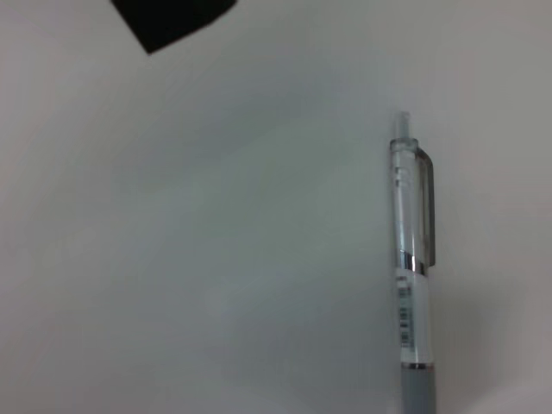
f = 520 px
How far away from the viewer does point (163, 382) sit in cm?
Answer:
20.1 cm
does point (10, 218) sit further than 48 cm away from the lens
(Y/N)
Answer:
N
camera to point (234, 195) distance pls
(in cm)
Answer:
21.1 cm
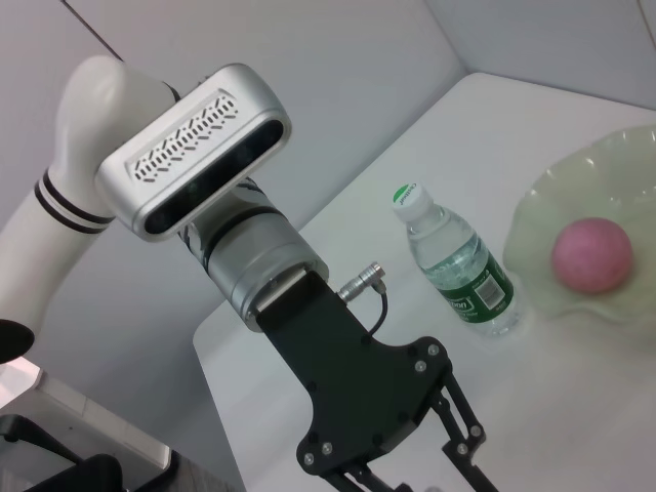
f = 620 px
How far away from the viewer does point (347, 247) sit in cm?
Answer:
84.8 cm
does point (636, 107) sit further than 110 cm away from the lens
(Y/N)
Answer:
N
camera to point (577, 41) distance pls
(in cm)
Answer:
68.6 cm
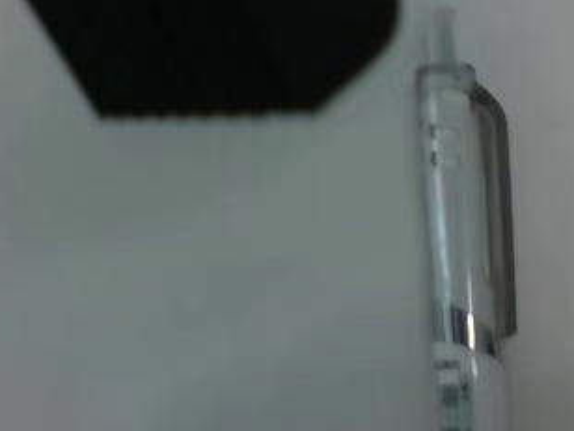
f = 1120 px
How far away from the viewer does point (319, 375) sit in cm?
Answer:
19.9 cm
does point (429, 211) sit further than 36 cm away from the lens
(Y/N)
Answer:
N
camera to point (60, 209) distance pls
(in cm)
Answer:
20.7 cm
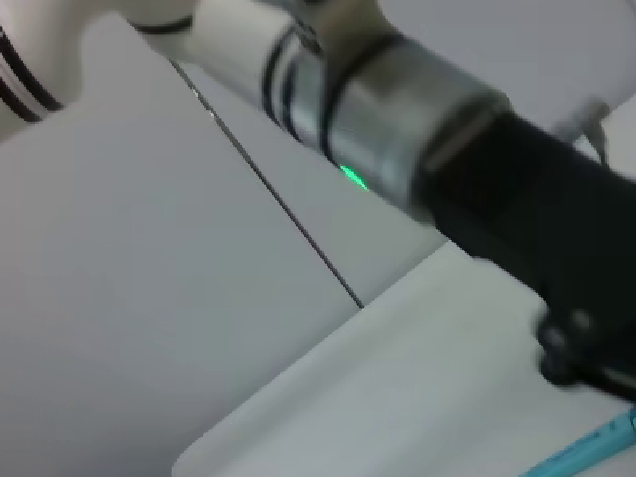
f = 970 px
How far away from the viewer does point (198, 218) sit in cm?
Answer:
85.8 cm
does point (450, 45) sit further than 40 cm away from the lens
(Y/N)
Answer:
Y
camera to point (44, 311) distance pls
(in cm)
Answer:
83.9 cm
